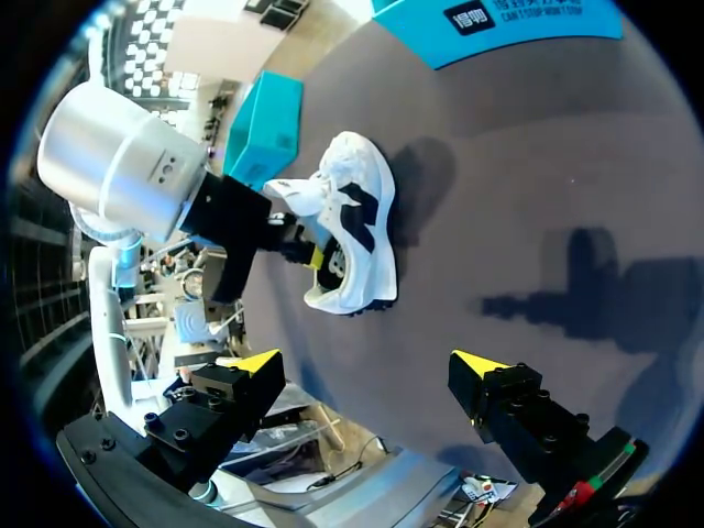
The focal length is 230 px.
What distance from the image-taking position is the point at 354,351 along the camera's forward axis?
41.3 cm

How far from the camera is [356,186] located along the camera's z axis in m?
0.304

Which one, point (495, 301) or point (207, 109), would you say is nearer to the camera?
point (495, 301)

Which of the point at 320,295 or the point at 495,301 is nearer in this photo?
the point at 495,301

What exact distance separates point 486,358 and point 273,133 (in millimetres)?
641

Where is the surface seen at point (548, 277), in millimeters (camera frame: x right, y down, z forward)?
(192, 8, 191)

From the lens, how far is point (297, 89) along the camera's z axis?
0.521 m

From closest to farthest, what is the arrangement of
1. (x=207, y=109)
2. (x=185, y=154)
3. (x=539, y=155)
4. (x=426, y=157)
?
1. (x=185, y=154)
2. (x=539, y=155)
3. (x=426, y=157)
4. (x=207, y=109)

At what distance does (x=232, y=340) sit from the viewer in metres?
4.023

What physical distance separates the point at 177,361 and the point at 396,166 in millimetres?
5742

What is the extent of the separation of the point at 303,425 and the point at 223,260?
2685mm

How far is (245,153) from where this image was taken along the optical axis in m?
0.467

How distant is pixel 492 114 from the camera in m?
0.211

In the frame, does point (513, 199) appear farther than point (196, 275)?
No

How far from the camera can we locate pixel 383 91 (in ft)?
1.073

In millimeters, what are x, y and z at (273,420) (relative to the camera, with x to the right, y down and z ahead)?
(-1165, 1862, 2251)

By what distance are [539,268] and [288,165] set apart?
24.51 inches

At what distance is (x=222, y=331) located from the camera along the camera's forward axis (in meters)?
2.616

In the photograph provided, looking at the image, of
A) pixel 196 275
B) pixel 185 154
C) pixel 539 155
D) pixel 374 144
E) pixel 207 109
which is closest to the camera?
pixel 185 154

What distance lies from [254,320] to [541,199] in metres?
0.964

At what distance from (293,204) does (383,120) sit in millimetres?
228

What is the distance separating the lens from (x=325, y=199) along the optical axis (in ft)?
0.921

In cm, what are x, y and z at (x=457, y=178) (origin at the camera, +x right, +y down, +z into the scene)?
(11.3, -11.5, 26.0)
